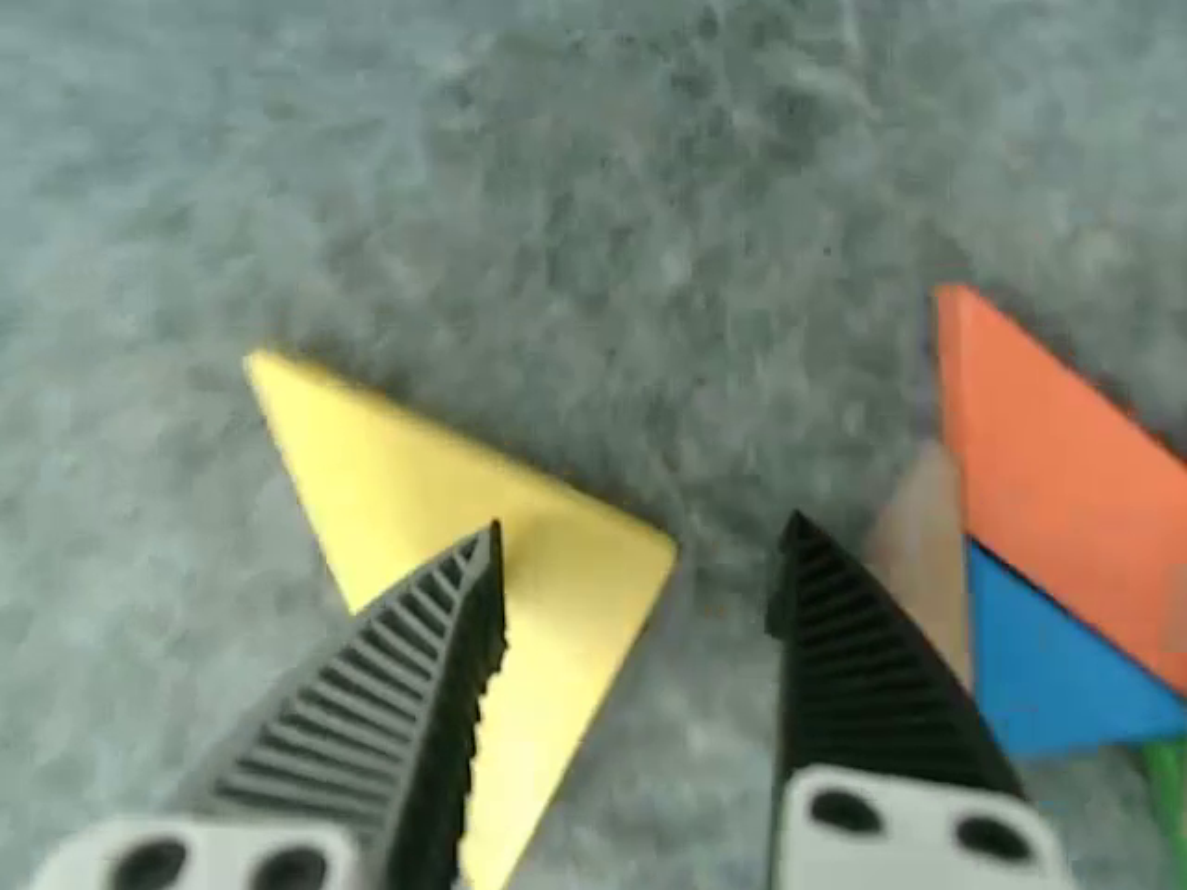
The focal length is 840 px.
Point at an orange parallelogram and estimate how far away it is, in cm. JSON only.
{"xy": [1072, 495], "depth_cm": 12.1}
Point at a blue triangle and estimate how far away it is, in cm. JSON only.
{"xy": [1058, 690], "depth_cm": 12.8}
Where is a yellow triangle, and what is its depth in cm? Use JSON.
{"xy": [394, 486], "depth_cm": 12.8}
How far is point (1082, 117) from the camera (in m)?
0.116
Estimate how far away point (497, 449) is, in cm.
13.0
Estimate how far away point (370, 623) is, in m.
0.101
